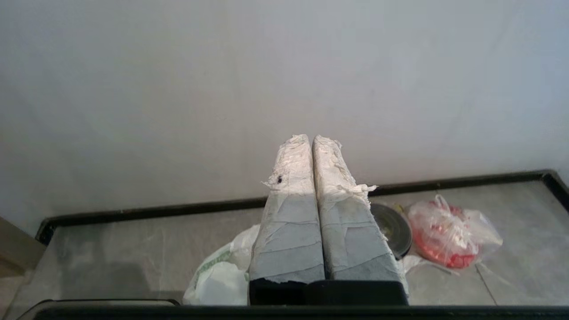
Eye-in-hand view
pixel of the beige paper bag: can't see any beige paper bag
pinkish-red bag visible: yes
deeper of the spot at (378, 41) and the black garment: not in the image
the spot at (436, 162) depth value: 0.85 m
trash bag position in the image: (218, 276)
